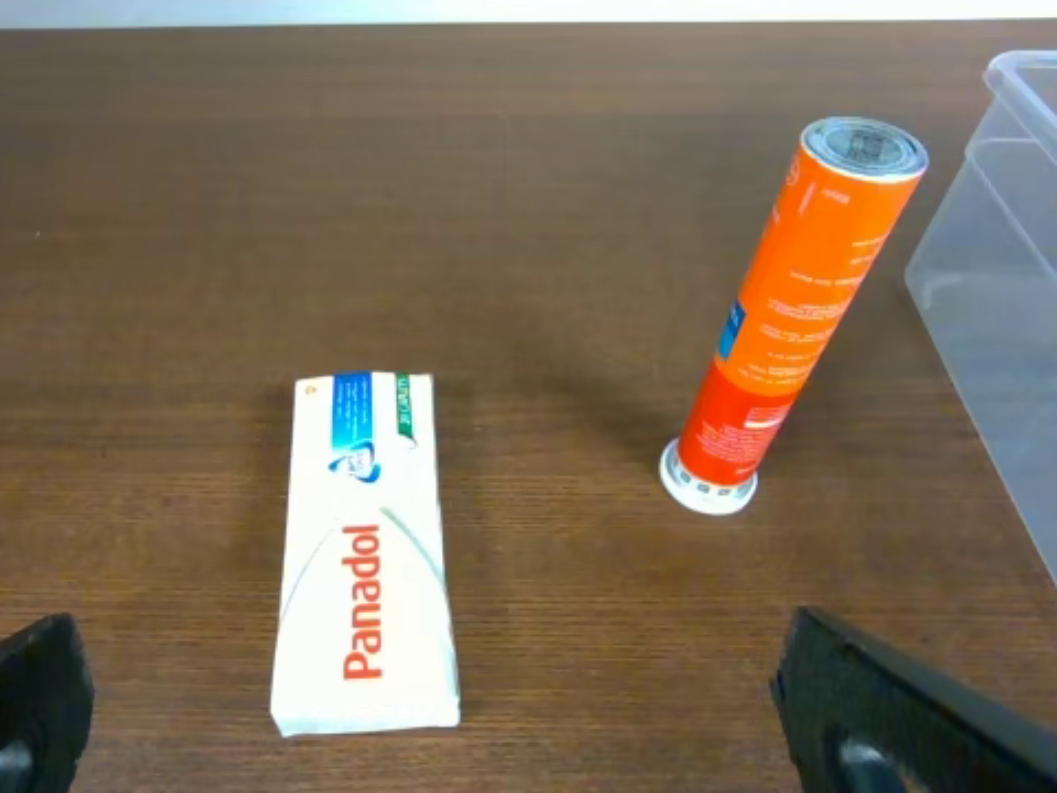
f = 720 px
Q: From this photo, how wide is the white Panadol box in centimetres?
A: The estimated width of the white Panadol box is 4.9 centimeters.
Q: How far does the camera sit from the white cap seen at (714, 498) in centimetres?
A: Looking through the camera, the white cap seen at (714, 498) is about 25.7 centimeters away.
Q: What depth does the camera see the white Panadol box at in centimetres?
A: The distance from the camera to the white Panadol box is 19.9 centimeters.
